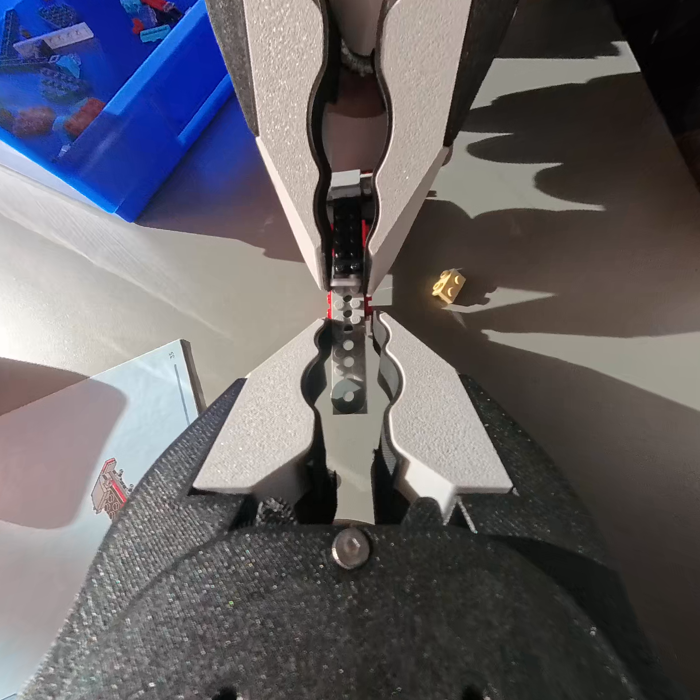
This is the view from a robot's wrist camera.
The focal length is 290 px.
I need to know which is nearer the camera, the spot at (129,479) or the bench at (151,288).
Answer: the spot at (129,479)
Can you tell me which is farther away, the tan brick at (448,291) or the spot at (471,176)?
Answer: the spot at (471,176)
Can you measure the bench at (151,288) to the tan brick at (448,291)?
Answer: 17.6 cm
